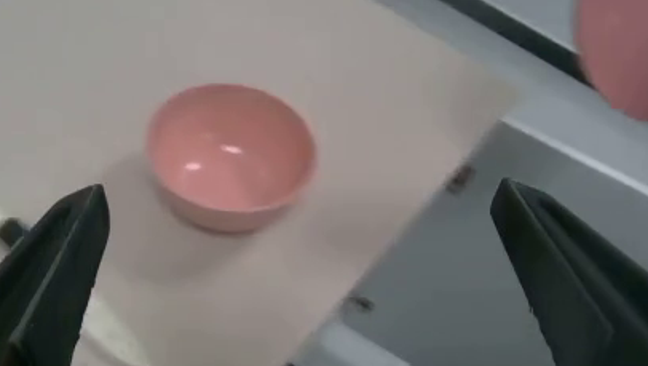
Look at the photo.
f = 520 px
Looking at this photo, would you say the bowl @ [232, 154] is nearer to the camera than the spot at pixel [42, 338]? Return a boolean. False
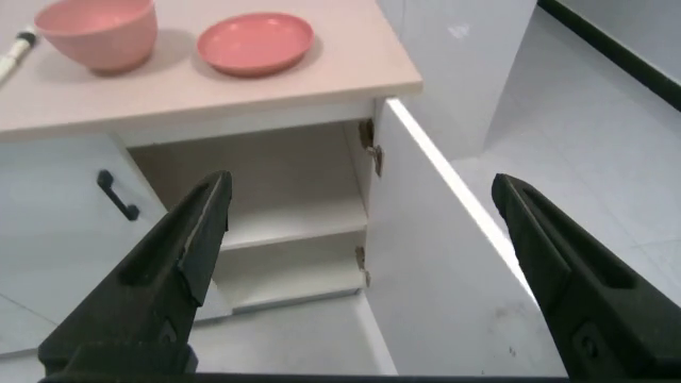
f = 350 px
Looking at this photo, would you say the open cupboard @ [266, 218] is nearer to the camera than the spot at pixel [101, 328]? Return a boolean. False
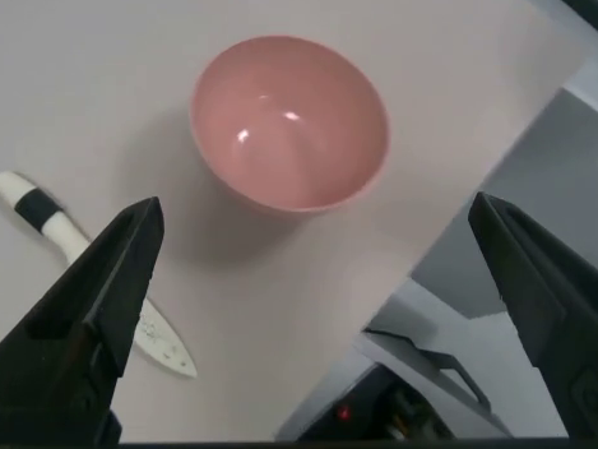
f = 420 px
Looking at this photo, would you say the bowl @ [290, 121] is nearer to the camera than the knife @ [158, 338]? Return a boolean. False
